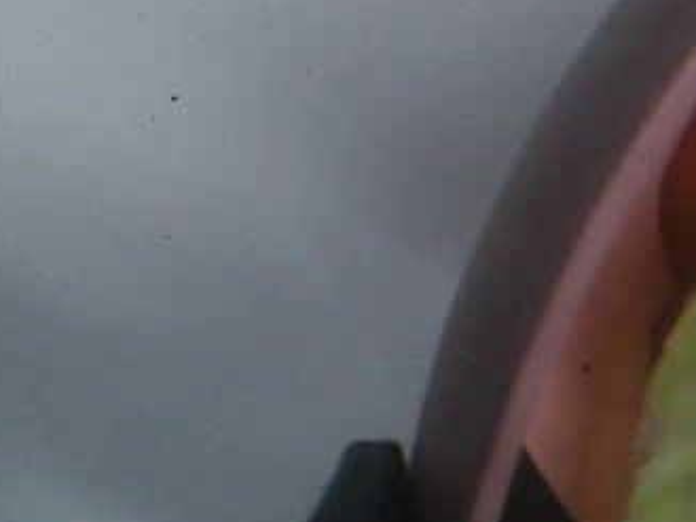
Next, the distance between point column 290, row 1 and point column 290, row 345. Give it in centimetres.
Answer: 8.7
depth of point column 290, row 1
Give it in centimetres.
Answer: 23.3
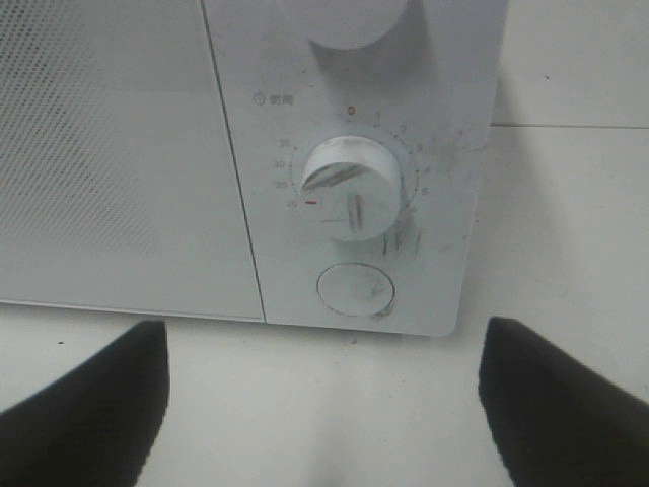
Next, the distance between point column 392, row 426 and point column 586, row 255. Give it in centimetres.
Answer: 17.1
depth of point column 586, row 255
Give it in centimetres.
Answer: 31.4
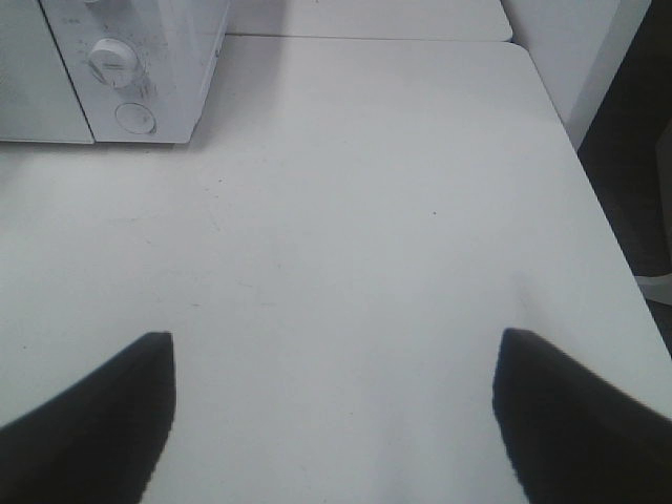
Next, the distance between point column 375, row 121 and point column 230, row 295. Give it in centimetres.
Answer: 27.0
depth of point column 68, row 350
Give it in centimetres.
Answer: 39.1
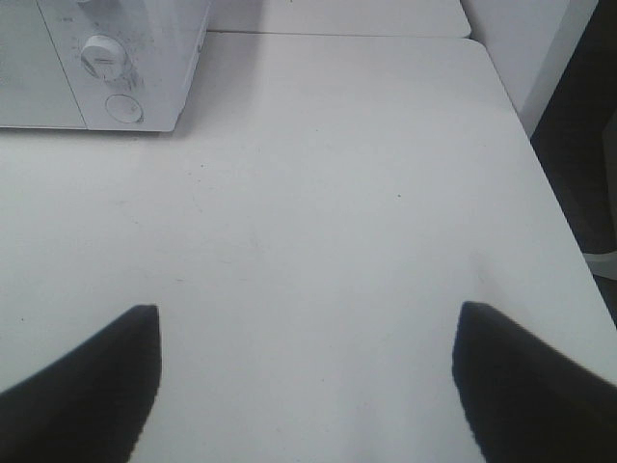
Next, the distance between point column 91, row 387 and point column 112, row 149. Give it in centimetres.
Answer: 48.6
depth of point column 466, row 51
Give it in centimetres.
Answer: 68.6
